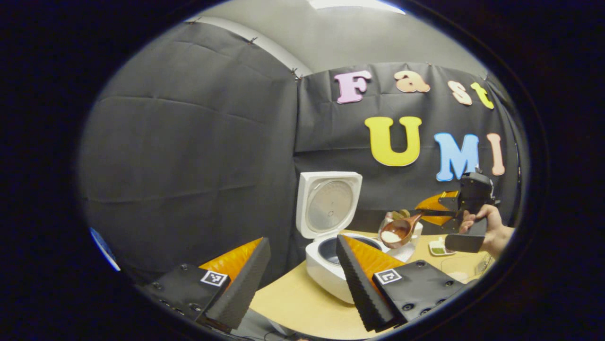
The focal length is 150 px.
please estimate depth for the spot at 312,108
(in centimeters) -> 110.3 cm
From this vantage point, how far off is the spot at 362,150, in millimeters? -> 859 mm
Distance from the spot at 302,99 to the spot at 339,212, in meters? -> 1.097 m
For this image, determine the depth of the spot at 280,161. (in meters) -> 0.989 m
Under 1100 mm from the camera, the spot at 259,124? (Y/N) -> Y
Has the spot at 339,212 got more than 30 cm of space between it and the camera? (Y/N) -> Y
